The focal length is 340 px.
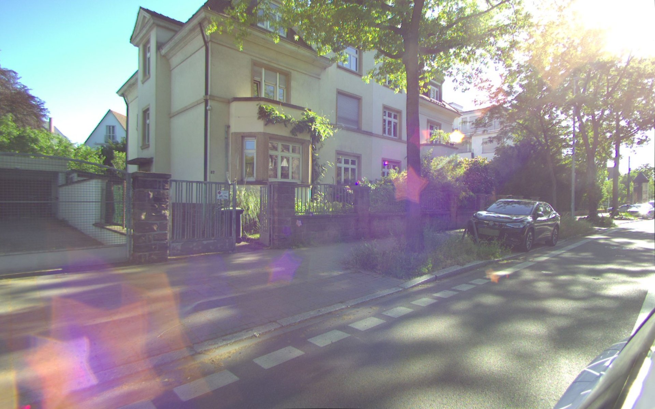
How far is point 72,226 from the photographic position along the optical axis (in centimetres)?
1369

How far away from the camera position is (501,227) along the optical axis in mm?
10684

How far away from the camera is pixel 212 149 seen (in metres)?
13.2

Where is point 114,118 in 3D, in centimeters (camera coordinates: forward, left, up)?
(5304, 3276, 1235)

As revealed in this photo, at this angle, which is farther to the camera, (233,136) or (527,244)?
(233,136)

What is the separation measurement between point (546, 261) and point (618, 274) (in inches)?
64.2

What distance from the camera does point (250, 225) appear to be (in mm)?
11950

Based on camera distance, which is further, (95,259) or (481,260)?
(481,260)

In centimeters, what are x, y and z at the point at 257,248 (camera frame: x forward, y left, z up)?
(909, 176, -124)

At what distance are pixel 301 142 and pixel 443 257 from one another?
29.0 ft

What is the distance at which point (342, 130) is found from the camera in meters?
18.2

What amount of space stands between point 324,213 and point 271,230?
1.77 m

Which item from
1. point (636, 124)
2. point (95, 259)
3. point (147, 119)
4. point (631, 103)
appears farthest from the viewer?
point (636, 124)

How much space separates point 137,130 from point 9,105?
3069cm

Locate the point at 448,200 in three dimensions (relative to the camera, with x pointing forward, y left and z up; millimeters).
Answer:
(16105, -5983, -3)

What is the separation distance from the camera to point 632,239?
13.8 meters

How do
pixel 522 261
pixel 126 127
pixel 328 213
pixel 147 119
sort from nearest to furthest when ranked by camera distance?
pixel 522 261, pixel 328 213, pixel 147 119, pixel 126 127

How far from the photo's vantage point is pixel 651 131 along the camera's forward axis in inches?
1229

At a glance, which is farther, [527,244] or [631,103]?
[631,103]

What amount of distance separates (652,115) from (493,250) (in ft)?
107

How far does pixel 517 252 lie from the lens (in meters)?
10.2

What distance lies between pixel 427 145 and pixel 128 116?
19.8 metres

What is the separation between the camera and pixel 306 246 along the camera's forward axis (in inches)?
371
